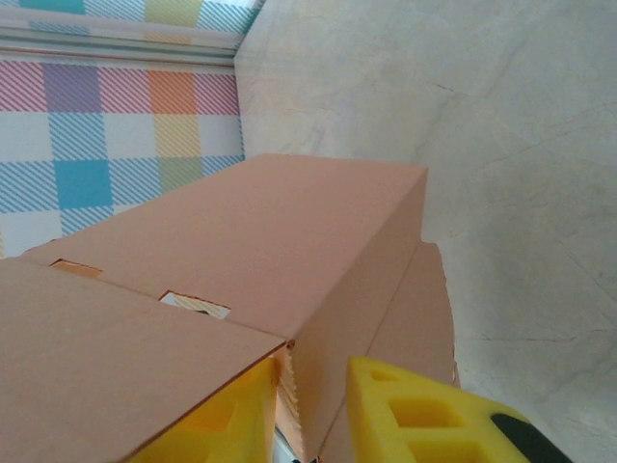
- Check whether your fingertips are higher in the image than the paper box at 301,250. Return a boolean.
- False.
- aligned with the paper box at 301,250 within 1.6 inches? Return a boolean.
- True
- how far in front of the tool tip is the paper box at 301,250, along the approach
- The paper box at 301,250 is 33 millimetres ahead.
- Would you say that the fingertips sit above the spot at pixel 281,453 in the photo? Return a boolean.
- True.
